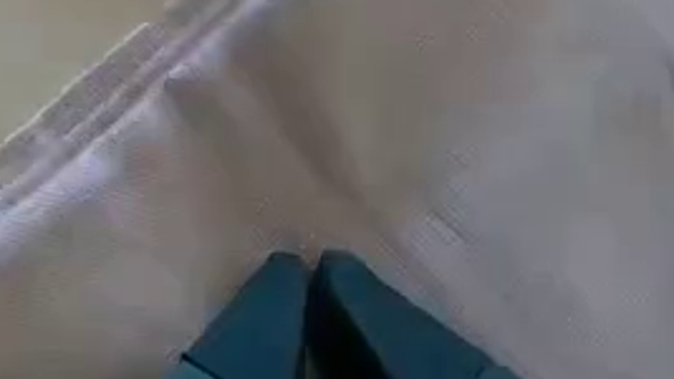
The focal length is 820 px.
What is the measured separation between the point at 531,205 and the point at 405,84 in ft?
0.078

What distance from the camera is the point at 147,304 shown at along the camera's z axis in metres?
0.109

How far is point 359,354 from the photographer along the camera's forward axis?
83 mm

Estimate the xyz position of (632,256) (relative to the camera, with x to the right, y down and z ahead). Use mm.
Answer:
(40, 9, 117)

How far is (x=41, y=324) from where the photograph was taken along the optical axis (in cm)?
10.7

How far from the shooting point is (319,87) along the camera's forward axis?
114 mm

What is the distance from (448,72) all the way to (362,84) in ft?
0.041

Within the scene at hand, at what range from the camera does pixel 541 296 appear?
0.115 m

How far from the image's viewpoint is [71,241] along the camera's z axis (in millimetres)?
108

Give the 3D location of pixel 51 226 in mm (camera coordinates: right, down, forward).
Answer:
(-39, 5, 108)

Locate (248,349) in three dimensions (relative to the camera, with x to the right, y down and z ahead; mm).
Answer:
(-8, 15, 77)

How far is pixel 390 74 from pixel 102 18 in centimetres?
4.2

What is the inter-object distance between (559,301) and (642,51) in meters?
0.038

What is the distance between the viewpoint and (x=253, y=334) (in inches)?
3.16

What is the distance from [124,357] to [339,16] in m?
0.055

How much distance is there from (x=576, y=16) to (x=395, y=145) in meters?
0.033

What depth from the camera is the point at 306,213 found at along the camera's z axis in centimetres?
11.4

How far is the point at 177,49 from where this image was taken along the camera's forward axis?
4.49 inches
